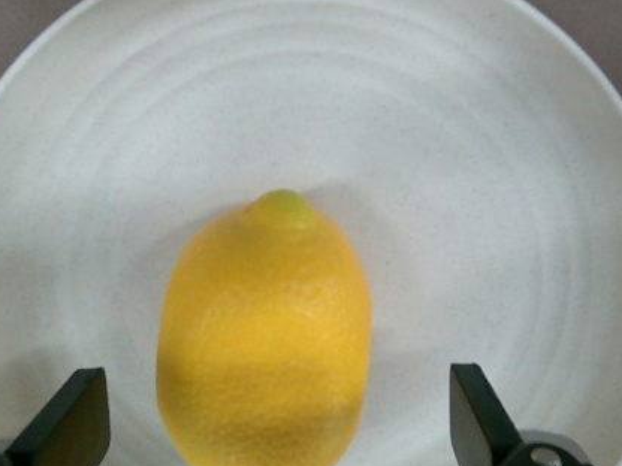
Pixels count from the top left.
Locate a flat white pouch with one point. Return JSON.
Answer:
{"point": null}
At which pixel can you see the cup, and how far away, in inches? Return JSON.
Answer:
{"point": null, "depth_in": null}
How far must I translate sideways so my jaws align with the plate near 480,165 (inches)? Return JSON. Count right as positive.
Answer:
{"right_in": 2.4}
